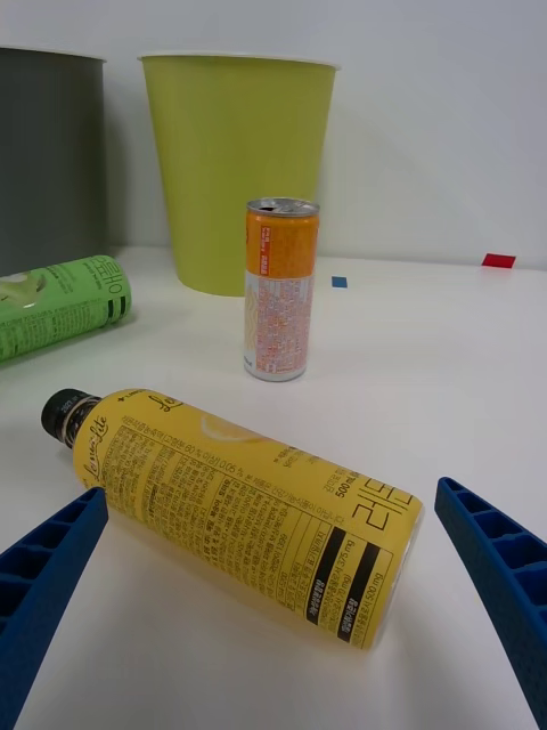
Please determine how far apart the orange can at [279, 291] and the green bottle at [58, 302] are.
18.9cm or so.
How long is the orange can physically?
That's around 13.8cm.
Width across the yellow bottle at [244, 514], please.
It measures about 5.9cm.
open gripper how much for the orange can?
Just about 5.0cm.
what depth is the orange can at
31.8cm, roughly.
